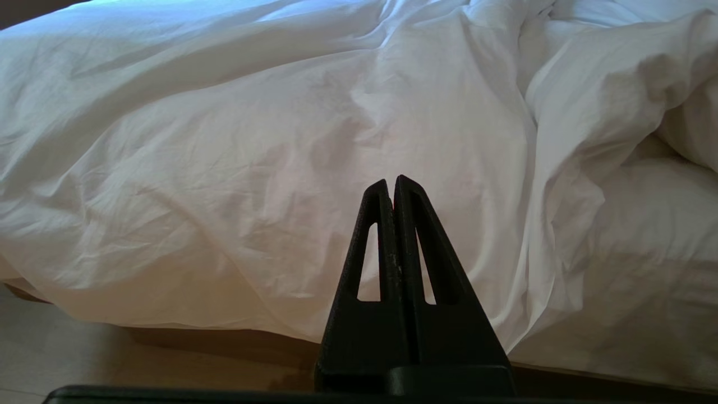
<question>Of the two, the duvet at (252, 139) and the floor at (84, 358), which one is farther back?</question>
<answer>floor</answer>
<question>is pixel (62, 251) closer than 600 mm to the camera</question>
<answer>Yes</answer>
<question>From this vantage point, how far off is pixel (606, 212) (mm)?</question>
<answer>408</answer>
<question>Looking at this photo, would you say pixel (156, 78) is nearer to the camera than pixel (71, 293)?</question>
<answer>No</answer>
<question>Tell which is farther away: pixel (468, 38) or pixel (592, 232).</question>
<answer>pixel (468, 38)</answer>
